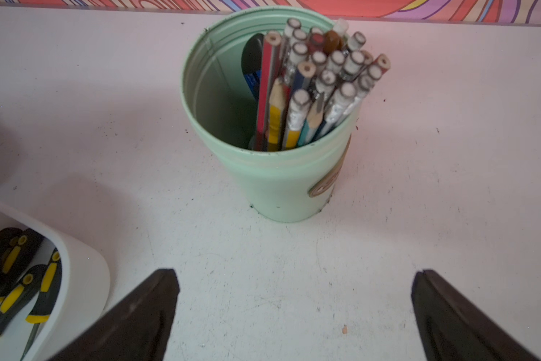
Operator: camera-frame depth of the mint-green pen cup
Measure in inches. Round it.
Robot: 6 inches from the camera.
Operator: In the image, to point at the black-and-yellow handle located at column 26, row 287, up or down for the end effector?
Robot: Down, as the camera sees it.
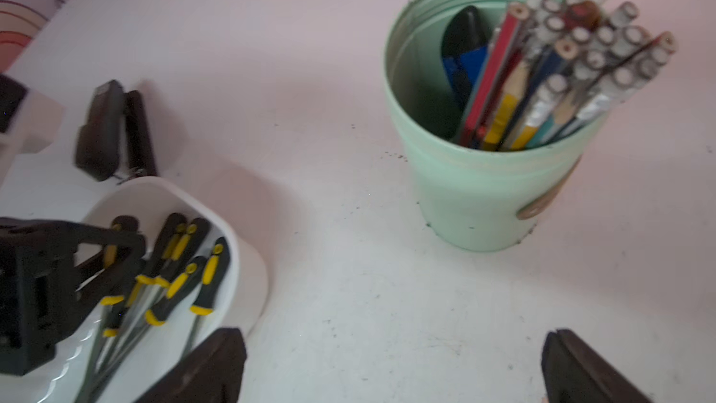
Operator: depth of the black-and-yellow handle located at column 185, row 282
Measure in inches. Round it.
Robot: 11 inches from the camera.
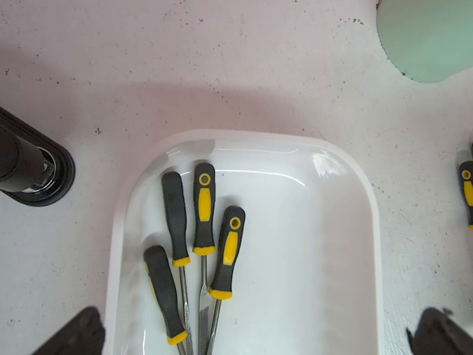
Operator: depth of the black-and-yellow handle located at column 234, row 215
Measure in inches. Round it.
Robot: 10 inches from the camera.
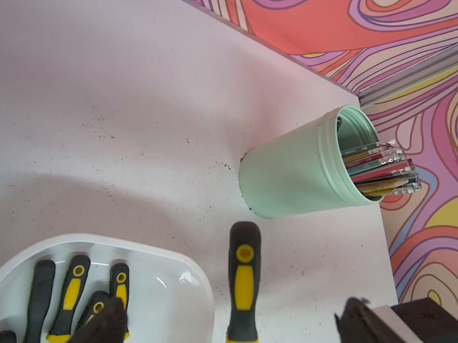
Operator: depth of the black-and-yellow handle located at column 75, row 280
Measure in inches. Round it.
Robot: 8 inches from the camera.
